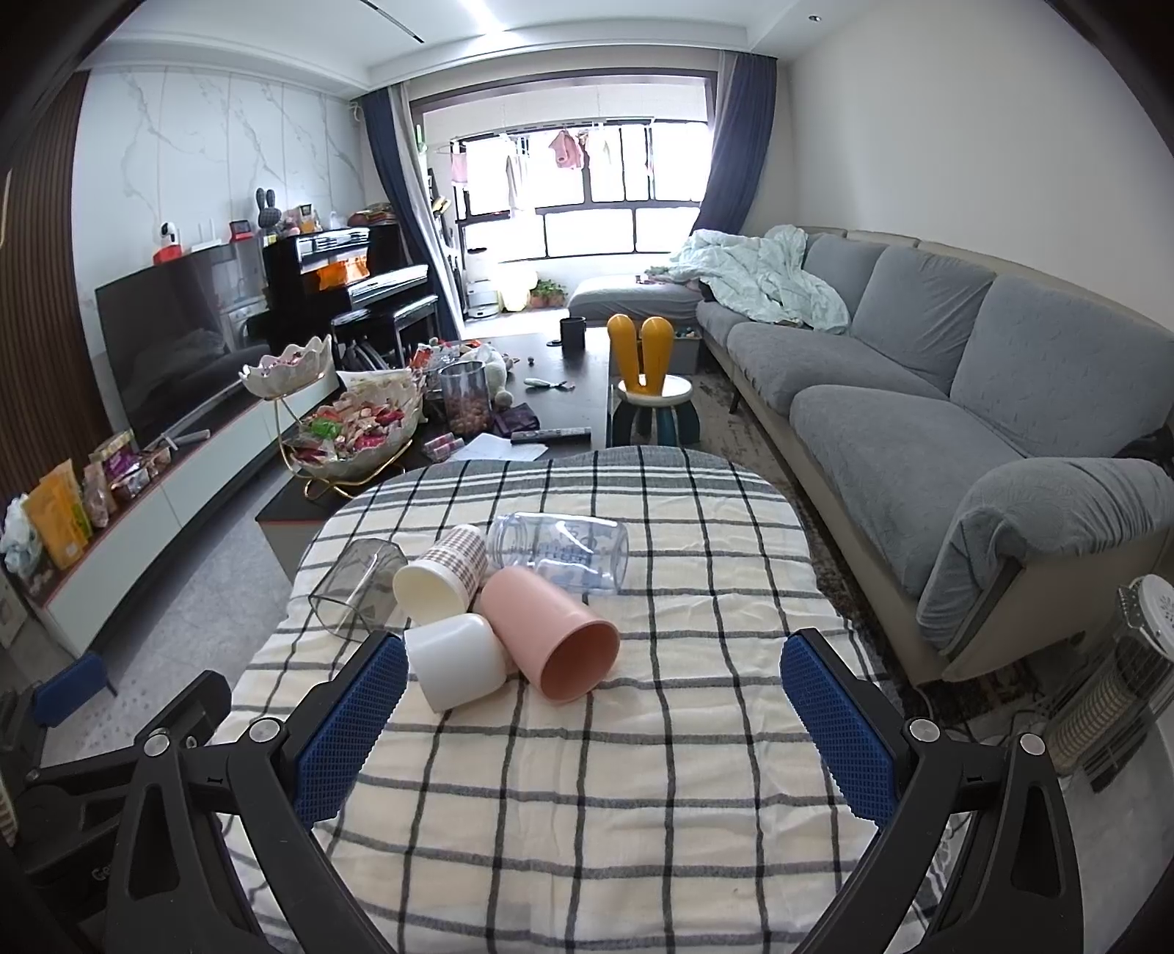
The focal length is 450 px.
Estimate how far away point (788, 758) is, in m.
0.262
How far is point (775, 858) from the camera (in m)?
0.201
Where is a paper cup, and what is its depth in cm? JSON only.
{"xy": [438, 584], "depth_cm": 35.5}
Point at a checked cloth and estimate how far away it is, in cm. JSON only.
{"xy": [670, 809], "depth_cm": 24.2}
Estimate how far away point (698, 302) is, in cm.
221.4
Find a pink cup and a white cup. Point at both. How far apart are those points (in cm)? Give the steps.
Pink cup: pixel (556, 641), depth: about 28.6 cm
White cup: pixel (458, 660), depth: about 29.6 cm
Offset in the image plane: about 7.4 cm
Depth offset = 29.6 - 28.6 = 1.0 cm
Total distance = sqrt(offset in the image plane^2 + depth offset^2) = sqrt(7.4^2 + 1.0^2) = 7.5 cm
